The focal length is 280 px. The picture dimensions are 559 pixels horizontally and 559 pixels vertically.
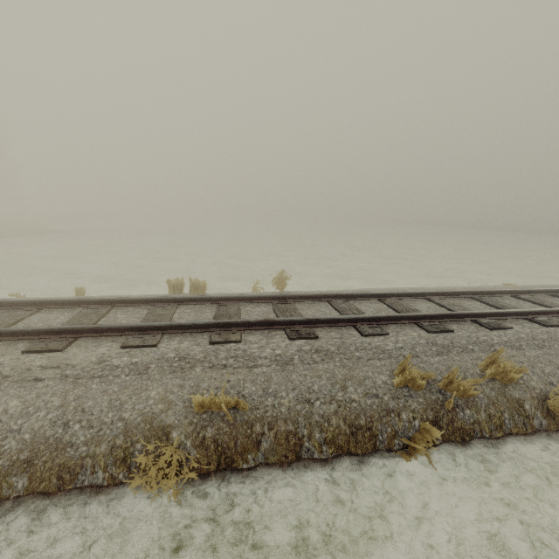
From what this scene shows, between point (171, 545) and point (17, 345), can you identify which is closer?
point (171, 545)

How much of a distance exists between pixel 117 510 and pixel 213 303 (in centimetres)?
408

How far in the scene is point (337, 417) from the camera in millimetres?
3707

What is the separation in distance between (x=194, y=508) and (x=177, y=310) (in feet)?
12.8

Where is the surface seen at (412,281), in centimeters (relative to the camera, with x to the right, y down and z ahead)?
(712, 12, 1494)

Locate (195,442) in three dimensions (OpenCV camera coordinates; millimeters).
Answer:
(-1012, 1957, 3357)

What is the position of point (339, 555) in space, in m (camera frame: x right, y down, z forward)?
(0.65, 2.99, 3.02)

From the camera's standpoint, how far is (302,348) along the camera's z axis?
4.84m

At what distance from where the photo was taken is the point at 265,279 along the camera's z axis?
1451 cm

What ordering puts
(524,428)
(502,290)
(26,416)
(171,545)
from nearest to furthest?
(171,545) → (26,416) → (524,428) → (502,290)

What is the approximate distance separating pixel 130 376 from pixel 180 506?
1.82m

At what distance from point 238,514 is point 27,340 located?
4.47m

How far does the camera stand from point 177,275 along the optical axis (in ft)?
48.1

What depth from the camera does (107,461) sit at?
3.16 meters

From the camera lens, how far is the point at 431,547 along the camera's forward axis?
123 inches

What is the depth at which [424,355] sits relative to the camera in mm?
4965

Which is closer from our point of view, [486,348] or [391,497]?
[391,497]

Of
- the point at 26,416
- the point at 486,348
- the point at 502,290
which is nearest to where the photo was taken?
the point at 26,416

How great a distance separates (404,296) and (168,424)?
6431 millimetres

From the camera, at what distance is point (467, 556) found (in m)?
3.05

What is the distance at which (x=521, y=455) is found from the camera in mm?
3957

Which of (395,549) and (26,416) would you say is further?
(26,416)
